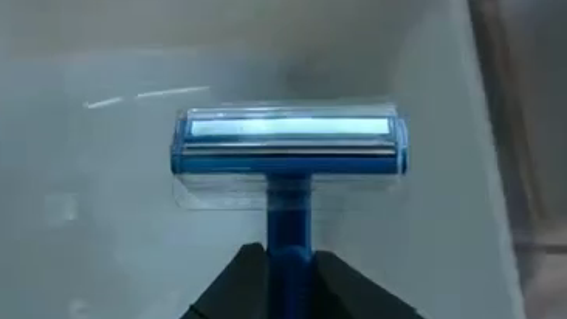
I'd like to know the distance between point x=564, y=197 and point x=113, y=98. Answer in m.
0.238 metres

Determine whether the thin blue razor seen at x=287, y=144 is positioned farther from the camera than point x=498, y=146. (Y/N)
N

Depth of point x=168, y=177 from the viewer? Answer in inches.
6.8 inches

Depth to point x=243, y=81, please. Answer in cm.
19.4 centimetres

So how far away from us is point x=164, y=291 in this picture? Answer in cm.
16.8 centimetres

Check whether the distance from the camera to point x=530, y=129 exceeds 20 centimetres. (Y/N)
Y

